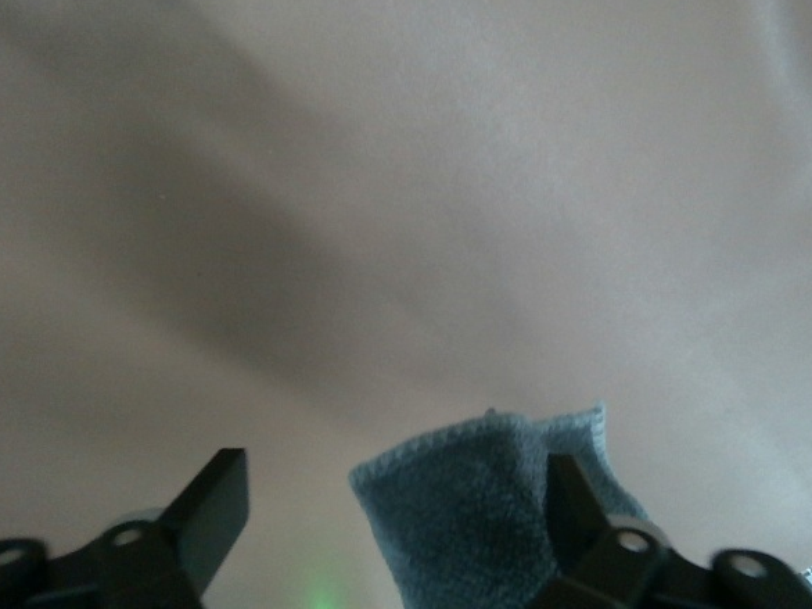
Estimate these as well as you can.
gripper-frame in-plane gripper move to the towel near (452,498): right 17 mm; down 3 mm
